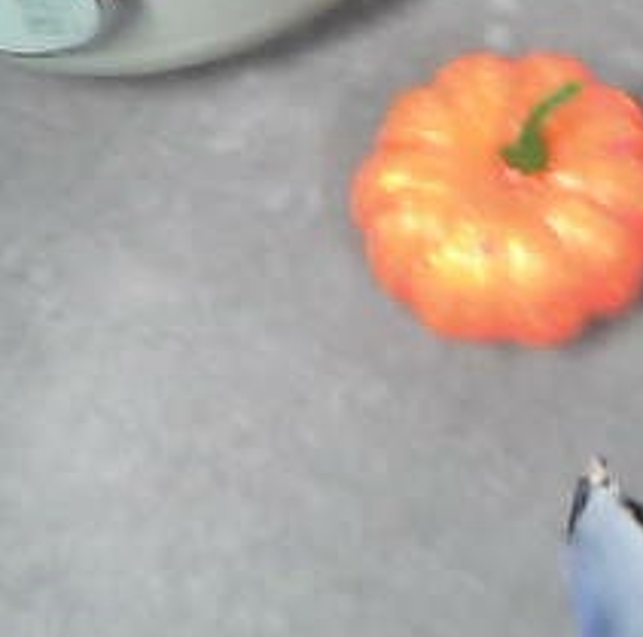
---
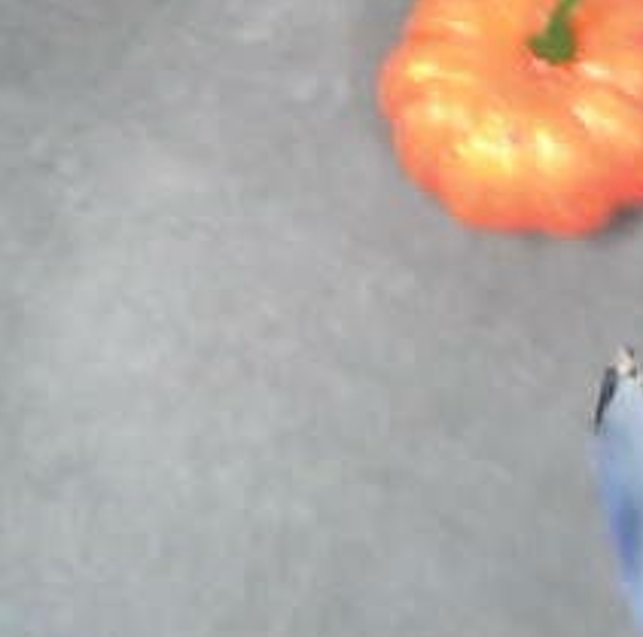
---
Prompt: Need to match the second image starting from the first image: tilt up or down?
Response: down

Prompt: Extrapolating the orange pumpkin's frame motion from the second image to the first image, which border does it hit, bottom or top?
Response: bottom

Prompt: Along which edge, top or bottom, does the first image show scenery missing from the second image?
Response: top

